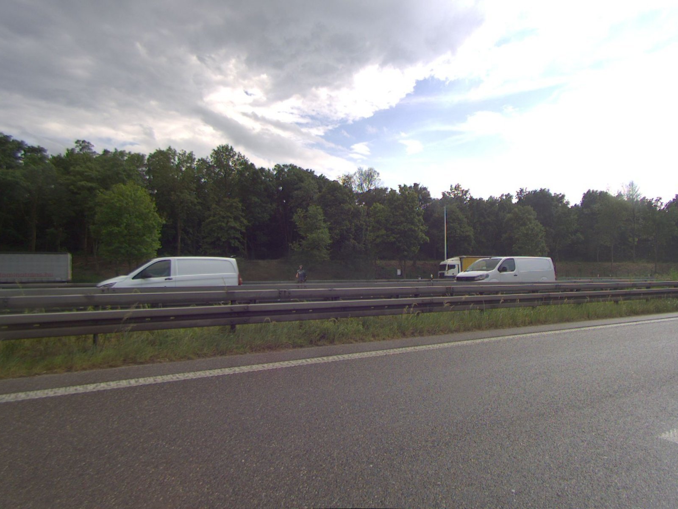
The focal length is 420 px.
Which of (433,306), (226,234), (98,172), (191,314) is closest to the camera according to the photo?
(191,314)

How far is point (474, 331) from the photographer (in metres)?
8.96

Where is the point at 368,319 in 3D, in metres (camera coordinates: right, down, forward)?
(0.60, 1.25, 8.28)

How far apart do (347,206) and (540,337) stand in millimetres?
54119

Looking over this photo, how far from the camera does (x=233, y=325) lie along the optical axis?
7260 mm

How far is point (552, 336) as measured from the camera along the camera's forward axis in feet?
26.2

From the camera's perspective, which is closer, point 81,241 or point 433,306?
point 433,306

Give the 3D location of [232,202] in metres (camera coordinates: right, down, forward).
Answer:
(-16.00, -7.45, 64.07)

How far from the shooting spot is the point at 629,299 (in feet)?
41.0

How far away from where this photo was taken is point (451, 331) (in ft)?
28.1

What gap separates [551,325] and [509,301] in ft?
4.03

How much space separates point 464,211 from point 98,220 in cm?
6173

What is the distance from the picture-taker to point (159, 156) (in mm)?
66780

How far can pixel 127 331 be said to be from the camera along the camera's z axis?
24.9 feet

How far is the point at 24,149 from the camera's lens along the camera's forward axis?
62.9m

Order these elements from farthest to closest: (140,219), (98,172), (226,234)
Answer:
(226,234) → (98,172) → (140,219)

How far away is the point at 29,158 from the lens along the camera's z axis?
56.7 meters

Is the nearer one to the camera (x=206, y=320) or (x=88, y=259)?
(x=206, y=320)

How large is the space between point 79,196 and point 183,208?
544 inches

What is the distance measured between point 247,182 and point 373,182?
69.8ft

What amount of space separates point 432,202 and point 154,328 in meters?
71.2

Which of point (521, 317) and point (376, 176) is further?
point (376, 176)

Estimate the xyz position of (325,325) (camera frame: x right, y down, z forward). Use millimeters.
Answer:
(-243, 1219, 7508)
